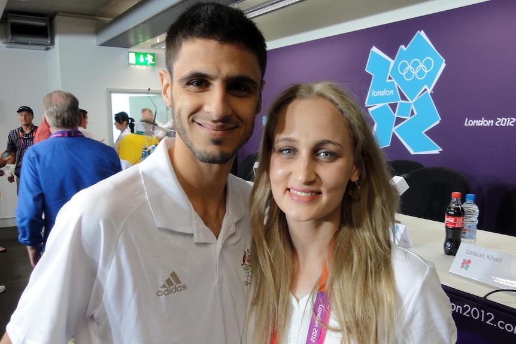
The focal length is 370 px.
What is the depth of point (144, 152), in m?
3.748
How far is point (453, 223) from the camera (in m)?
1.914
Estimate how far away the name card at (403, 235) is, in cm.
197.5
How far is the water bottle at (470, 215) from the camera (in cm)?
202.9
